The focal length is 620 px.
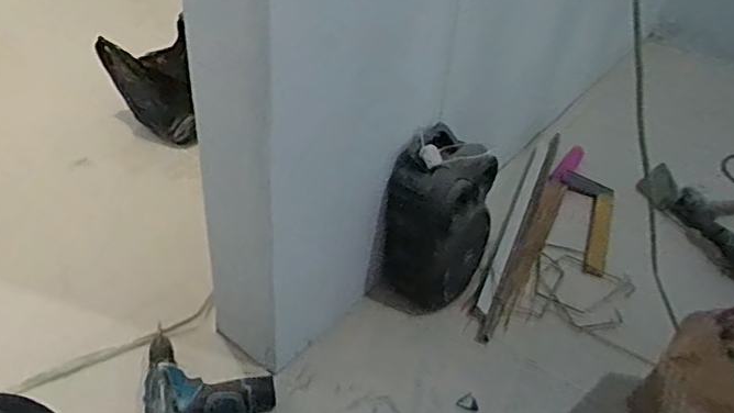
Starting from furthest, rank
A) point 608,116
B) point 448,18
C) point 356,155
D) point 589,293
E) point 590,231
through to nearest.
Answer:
point 608,116 → point 590,231 → point 589,293 → point 356,155 → point 448,18

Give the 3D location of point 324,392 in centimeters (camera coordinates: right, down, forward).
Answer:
(-7.0, 30.8, 102.4)

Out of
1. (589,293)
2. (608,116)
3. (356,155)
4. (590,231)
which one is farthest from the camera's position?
(608,116)

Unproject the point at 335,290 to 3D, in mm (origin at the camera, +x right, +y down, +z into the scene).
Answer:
(-54, 144, 1057)

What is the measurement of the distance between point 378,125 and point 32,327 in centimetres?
68.6

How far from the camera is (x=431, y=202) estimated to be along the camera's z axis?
3.295 ft

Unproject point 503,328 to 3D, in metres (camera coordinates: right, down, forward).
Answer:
(0.250, 0.224, 1.133)

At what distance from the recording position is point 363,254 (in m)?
1.07

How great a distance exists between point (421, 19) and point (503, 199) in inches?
20.34

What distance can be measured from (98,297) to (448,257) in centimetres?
64.5

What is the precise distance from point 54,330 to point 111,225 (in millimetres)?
363

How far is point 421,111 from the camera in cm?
102.1

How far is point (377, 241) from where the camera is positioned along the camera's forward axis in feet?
3.50

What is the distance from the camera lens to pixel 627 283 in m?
1.17

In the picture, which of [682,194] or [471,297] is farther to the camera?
[682,194]

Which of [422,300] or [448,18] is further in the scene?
[422,300]

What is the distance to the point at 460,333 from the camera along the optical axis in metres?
1.10

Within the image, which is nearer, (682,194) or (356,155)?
(356,155)

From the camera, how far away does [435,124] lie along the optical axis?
1043mm

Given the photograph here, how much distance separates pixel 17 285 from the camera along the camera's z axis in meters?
1.15

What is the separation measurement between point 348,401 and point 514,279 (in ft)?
1.33

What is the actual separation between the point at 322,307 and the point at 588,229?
61.7cm

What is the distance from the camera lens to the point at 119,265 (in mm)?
1239
